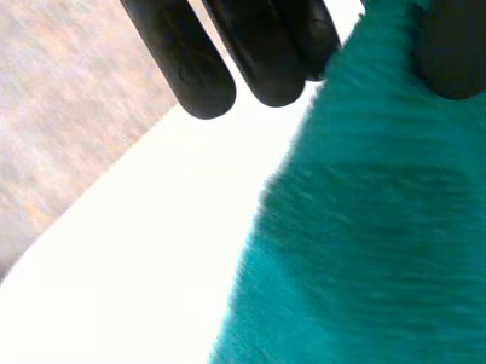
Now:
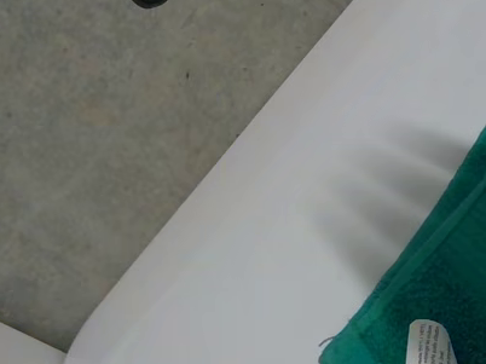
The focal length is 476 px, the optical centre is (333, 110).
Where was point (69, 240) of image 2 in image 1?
[12, 170]
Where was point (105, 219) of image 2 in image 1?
[53, 152]
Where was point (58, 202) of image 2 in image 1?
[3, 129]
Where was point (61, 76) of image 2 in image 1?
out of view
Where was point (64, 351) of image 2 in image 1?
out of view
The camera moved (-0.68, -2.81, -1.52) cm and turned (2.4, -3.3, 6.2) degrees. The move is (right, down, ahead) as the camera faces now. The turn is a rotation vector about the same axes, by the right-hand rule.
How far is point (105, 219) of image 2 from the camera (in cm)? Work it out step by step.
Match in image 1: (53, 152)
Lens distortion: small
Without the rotation = (53, 152) rotated by (-2.4, 3.3, -6.2) degrees = (94, 198)
Parallax in y = 198 - 219 = -21 px
Pixels from centre = 198 - 110 = 88 px
Depth = (focal length * move down - pixels from centre * move ahead) / parallax = (476 * (-2.81) - 88 * (-1.52)) / (-21) = (-1337.56 - (-133.76)) / (-21) = -1203.8 / (-21) = 57.3 cm
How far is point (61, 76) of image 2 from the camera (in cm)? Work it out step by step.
Match in image 1: out of view, so can't triangulate
Depth: about 54.2 cm
